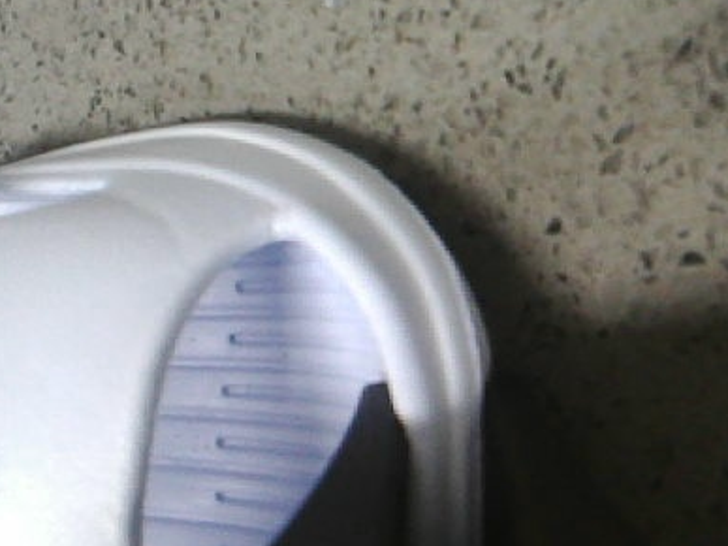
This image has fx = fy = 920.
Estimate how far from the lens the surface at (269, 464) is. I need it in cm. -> about 14.4 centimetres
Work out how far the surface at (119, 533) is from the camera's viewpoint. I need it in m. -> about 0.122 metres
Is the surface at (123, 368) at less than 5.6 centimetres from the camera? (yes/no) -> no
